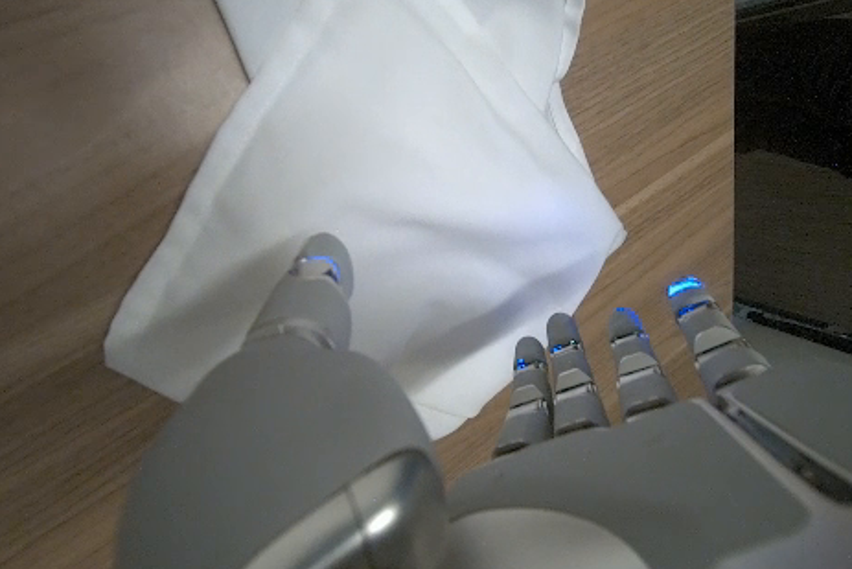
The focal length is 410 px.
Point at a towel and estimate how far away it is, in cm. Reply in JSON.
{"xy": [411, 142], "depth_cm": 19.3}
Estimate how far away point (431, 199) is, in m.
0.20
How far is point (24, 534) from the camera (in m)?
0.20
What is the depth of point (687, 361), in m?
0.44
